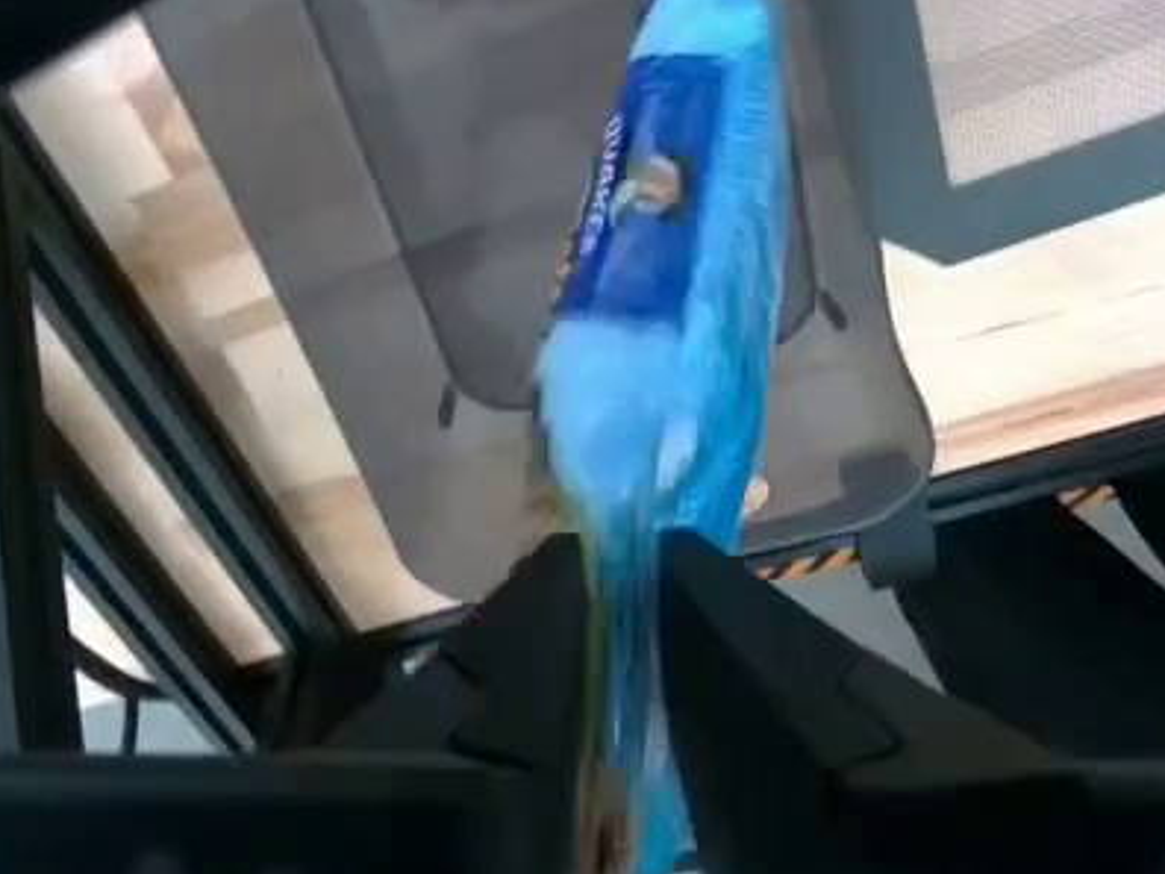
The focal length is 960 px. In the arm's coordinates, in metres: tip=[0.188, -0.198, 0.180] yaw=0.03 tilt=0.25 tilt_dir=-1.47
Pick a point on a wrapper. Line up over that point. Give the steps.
Wrapper: pixel (616, 537)
Spot straight below the gripper: (627, 578)
Offset right in the image: about -0.003 m
Offset up in the image: about 0.014 m
Image right, in the arm's axes = (cos(yaw), sin(yaw)) = (cos(0.03), sin(0.03)) = (1.000, 0.030)
Image up, in the arm's axes = (-sin(yaw), cos(yaw)) = (-0.030, 1.000)
Move = offset right * image right + offset up * image up = -0.003 * (1.000, 0.030) + 0.014 * (-0.030, 1.000) = (-0.003, 0.014) m
Target = tip + move = (0.188, -0.198) + (-0.003, 0.014) = (0.185, -0.184) m
Length of the move = sqrt((-0.003)^2 + 0.014^2) = 0.014 m
Already lined up (within 0.02 m)? 0.014 < 0.02, so yes
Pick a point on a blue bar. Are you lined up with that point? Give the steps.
Blue bar: pixel (666, 195)
Spot straight below the gripper: (627, 578)
Offset right in the image: about 0.005 m
Offset up in the image: about 0.036 m
Image right, in the arm's axes = (cos(yaw), sin(yaw)) = (cos(0.03), sin(0.03)) = (1.000, 0.030)
Image up, in the arm's axes = (-sin(yaw), cos(yaw)) = (-0.030, 1.000)
Move = offset right * image right + offset up * image up = 0.005 * (1.000, 0.030) + 0.036 * (-0.030, 1.000) = (0.004, 0.036) m
Target = tip + move = (0.188, -0.198) + (0.004, 0.036) = (0.192, -0.162) m
Length of the move = sqrt(0.004^2 + 0.036^2) = 0.036 m
Lined up (within 0.02 m)? 0.036 >= 0.02, so no
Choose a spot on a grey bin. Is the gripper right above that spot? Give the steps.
Grey bin: pixel (472, 228)
Spot straight below the gripper: (627, 578)
Offset right in the image: about -0.028 m
Offset up in the image: about -0.040 m, ignoring height (the point only appears above the landing spot because of the viewpoint)
Image right, in the arm's axes = (cos(yaw), sin(yaw)) = (cos(0.03), sin(0.03)) = (1.000, 0.030)
Image up, in the arm's axes = (-sin(yaw), cos(yaw)) = (-0.030, 1.000)
Move = offset right * image right + offset up * image up = -0.028 * (1.000, 0.030) + (-0.040) * (-0.030, 1.000) = (-0.027, -0.041) m
Target = tip + move = (0.188, -0.198) + (-0.027, -0.041) = (0.161, -0.239) m
Length of the move = sqrt((-0.027)^2 + (-0.041)^2) = 0.049 m
Lined up (within 0.02 m)? 0.049 >= 0.02, so no
